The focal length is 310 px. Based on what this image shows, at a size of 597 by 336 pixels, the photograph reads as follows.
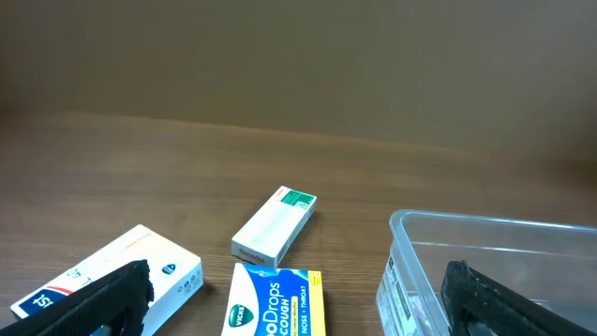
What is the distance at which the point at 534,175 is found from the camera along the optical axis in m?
0.599

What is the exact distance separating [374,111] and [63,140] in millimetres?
544

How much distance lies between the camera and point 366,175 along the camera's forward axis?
1.668 ft

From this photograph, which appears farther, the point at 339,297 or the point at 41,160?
the point at 41,160

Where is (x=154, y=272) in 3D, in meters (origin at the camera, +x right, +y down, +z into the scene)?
(-0.115, 0.083, 0.242)

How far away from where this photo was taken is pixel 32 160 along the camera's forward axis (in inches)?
16.59

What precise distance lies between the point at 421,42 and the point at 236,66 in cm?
33.5

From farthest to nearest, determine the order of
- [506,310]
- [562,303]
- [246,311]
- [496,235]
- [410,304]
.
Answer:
[562,303] > [496,235] > [246,311] > [410,304] > [506,310]

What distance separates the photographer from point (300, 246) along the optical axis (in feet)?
1.119

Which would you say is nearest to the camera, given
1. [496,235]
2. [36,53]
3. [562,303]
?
[496,235]

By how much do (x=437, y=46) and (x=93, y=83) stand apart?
628 mm

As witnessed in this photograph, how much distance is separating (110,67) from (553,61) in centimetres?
82.2

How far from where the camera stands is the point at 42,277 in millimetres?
266

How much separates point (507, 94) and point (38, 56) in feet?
2.862

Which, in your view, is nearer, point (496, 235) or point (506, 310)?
point (506, 310)

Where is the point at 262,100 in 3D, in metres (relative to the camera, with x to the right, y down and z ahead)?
(-0.068, -0.128, 0.584)

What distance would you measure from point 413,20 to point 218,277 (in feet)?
1.673

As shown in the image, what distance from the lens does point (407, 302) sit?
0.206m

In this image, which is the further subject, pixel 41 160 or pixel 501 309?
pixel 41 160

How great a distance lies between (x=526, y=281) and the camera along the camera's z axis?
299 mm

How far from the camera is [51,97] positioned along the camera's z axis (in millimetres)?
558

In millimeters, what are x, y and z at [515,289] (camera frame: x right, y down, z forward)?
(221, 123, 305)

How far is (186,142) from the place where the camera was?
0.524 meters
